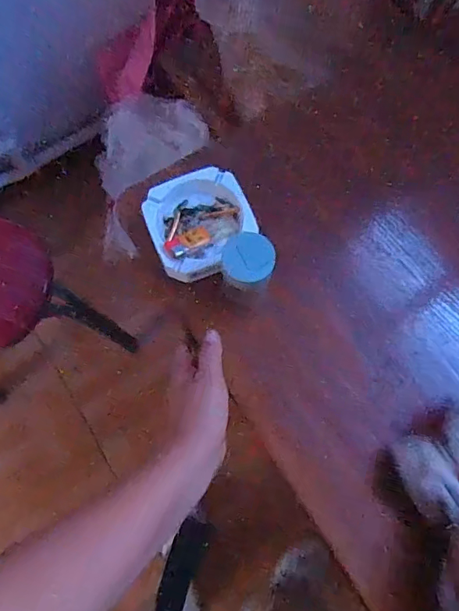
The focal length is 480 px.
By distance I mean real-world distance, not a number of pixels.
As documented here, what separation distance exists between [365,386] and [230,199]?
0.800 ft

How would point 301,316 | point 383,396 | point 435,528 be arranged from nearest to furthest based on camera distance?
point 435,528 < point 383,396 < point 301,316

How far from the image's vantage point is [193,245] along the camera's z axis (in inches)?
19.19

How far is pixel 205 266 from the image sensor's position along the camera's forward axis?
50.0 cm

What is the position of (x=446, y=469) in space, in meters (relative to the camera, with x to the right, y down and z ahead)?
(0.188, 0.142, 0.416)

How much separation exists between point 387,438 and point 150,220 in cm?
32.3

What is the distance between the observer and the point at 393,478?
1.434 feet

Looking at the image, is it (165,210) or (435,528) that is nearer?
(435,528)

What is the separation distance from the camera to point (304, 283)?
55.9cm

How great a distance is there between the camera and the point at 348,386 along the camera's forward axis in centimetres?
50.6

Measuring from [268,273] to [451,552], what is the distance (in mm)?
278

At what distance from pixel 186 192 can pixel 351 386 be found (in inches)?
10.75

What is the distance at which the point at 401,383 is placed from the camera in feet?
1.609

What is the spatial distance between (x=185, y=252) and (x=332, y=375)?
0.670 feet

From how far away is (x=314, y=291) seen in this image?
0.555 meters

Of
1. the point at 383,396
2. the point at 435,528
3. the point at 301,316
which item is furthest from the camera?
the point at 301,316

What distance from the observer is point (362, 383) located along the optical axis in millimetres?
503

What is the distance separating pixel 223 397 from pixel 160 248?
0.167 meters

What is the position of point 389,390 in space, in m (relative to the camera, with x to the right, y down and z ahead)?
(0.164, 0.087, 0.491)

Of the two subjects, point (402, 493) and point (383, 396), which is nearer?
point (402, 493)

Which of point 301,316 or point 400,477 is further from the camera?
point 301,316

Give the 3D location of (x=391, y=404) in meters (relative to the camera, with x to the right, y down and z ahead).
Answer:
(0.163, 0.100, 0.483)

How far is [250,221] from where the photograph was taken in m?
0.502
